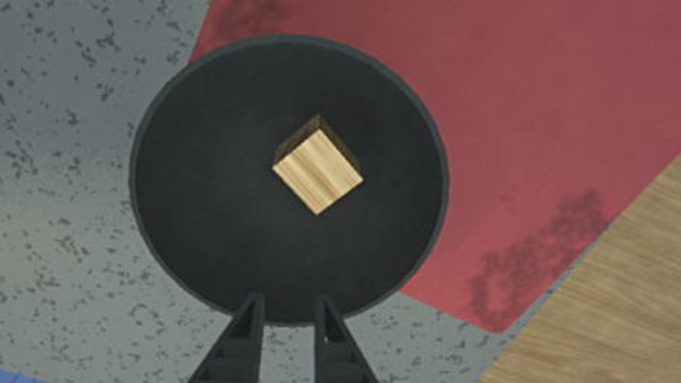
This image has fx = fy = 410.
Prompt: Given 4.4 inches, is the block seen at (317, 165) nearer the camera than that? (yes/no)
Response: no

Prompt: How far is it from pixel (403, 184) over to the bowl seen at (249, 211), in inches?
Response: 3.6 inches

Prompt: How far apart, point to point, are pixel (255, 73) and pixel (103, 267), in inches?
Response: 6.8 inches

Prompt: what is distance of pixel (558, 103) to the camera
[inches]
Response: 9.4 inches

